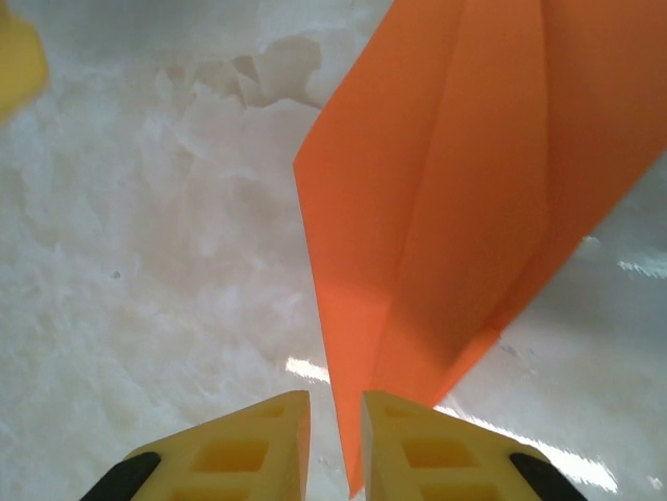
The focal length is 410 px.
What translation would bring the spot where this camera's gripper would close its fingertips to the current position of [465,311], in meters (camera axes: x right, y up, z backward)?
(0.045, 0.016, -0.049)

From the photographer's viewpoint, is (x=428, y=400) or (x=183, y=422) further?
(x=183, y=422)

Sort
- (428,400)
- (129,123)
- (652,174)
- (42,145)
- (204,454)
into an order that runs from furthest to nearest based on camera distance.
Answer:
(42,145) > (129,123) > (428,400) > (652,174) > (204,454)

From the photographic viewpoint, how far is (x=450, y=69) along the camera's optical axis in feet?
0.45

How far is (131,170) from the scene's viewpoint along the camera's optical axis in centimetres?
19.4

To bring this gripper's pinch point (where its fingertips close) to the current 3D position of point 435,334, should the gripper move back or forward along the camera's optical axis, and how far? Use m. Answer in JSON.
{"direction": "forward", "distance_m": 0.053}

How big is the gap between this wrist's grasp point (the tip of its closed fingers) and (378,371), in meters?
0.07

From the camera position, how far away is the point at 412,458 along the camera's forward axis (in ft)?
0.23

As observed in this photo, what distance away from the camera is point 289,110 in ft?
0.53

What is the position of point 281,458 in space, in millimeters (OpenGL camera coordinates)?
(-8, -31, -62)

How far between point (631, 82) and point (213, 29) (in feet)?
0.50

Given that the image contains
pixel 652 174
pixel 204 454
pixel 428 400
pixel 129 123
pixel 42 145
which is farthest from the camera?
pixel 42 145

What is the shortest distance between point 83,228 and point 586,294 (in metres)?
0.23

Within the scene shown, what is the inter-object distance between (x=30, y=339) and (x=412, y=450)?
252 millimetres

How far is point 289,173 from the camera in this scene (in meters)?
0.16

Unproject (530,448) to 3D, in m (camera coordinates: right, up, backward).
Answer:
(0.032, -0.031, -0.065)

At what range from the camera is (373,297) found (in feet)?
0.51

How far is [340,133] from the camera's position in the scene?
0.503ft

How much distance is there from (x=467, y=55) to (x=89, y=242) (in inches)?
7.71

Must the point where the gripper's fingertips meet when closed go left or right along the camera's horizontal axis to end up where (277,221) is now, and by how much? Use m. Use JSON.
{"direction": "left", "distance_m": 0.023}

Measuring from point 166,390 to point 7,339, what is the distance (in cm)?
12.4

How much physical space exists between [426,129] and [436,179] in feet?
0.06

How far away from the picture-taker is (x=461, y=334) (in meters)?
0.14

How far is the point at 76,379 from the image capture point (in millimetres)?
224

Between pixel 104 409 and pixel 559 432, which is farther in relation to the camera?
pixel 104 409

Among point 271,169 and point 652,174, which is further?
point 271,169

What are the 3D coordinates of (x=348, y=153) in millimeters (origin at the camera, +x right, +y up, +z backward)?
(5, 38, -153)
